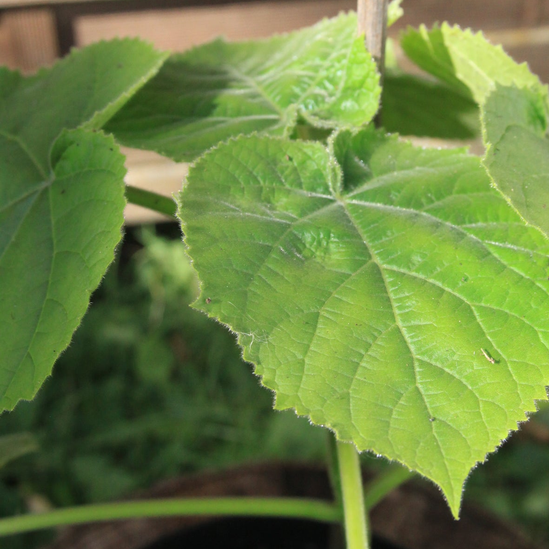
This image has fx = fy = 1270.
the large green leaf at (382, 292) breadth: 16.6 centimetres.
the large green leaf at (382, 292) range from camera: 51.0 centimetres.
